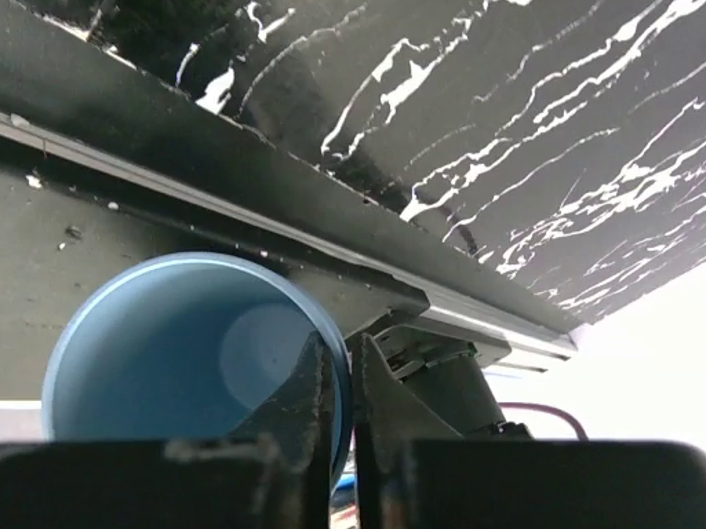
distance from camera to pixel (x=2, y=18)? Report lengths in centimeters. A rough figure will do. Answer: The depth is 11 cm.
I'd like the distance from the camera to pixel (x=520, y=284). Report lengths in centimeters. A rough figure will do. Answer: 35 cm or so.
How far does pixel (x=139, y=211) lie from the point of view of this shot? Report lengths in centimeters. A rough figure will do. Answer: 16 cm from the camera.
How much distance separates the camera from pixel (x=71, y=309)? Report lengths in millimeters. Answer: The depth is 187 mm.
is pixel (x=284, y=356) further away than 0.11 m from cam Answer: Yes.
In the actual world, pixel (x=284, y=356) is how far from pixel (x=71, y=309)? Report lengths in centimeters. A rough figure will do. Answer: ~8 cm
